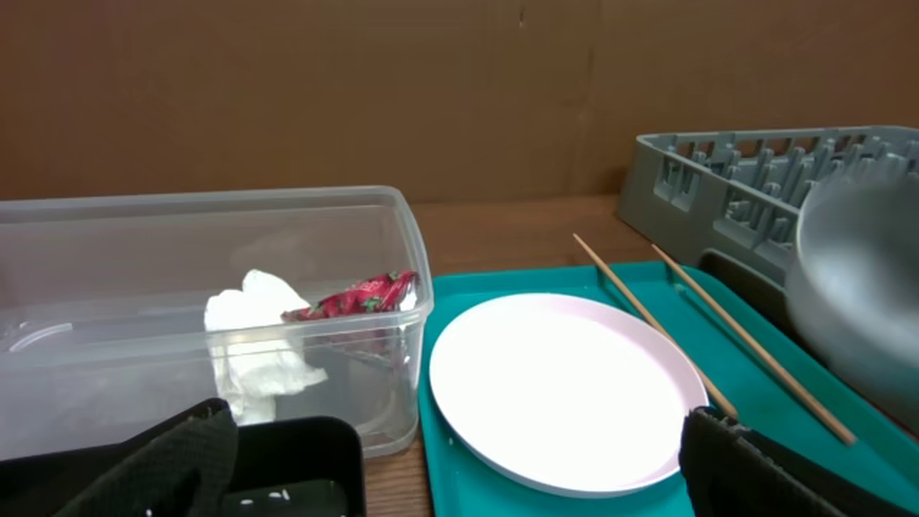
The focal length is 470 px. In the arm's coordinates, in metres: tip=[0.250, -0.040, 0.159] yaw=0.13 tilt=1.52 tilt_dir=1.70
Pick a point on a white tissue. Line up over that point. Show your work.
White tissue: pixel (263, 371)
Going straight down, the gripper lands: below the image
Offset right in the image ≈ -0.096 m
Offset up in the image ≈ 0.113 m
Image right, in the arm's axes = (cos(yaw), sin(yaw)) = (cos(0.13), sin(0.13)) = (0.992, 0.130)
Image up, in the arm's axes = (-sin(yaw), cos(yaw)) = (-0.130, 0.992)
Move = offset right × image right + offset up × image up = -0.096 × (0.992, 0.130) + 0.113 × (-0.130, 0.992) = (-0.110, 0.100) m
Target = tip + move = (0.250, -0.040) + (-0.110, 0.100) = (0.140, 0.060) m
Length of the move = √((-0.110)² + 0.100²) = 0.149 m
Already lined up (within 0.02 m)? 0.149 ≥ 0.02, so no
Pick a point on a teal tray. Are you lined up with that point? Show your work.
Teal tray: pixel (879, 464)
Going straight down, the gripper lands: below the image
Offset right in the image ≈ 0.274 m
Offset up in the image ≈ 0.127 m
Image right, in the arm's axes = (cos(yaw), sin(yaw)) = (cos(0.13), sin(0.13)) = (0.992, 0.130)
Image up, in the arm's axes = (-sin(yaw), cos(yaw)) = (-0.130, 0.992)
Move = offset right × image right + offset up × image up = 0.274 × (0.992, 0.130) + 0.127 × (-0.130, 0.992) = (0.255, 0.162) m
Target = tip + move = (0.250, -0.040) + (0.255, 0.162) = (0.505, 0.122) m
Length of the move = √(0.255² + 0.162²) = 0.302 m
Lined up (within 0.02 m)? 0.302 ≥ 0.02, so no
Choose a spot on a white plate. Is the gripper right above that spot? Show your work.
White plate: pixel (566, 388)
Going straight down, the gripper lands: below the image
Offset right in the image ≈ 0.084 m
Offset up in the image ≈ 0.179 m
Image right, in the arm's axes = (cos(yaw), sin(yaw)) = (cos(0.13), sin(0.13)) = (0.992, 0.130)
Image up, in the arm's axes = (-sin(yaw), cos(yaw)) = (-0.130, 0.992)
Move = offset right × image right + offset up × image up = 0.084 × (0.992, 0.130) + 0.179 × (-0.130, 0.992) = (0.060, 0.188) m
Target = tip + move = (0.250, -0.040) + (0.060, 0.188) = (0.310, 0.148) m
Length of the move = √(0.060² + 0.188²) = 0.197 m
Lined up (within 0.02 m)? 0.197 ≥ 0.02, so no
